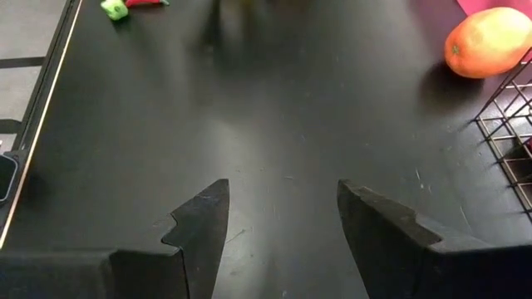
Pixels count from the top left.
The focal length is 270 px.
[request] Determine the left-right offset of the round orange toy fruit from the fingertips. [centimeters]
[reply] Looks like 21.3 cm to the right.
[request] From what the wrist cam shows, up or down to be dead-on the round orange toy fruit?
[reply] Go up to aim at the round orange toy fruit.
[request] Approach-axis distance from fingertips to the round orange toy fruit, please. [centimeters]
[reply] 19.3 cm ahead.
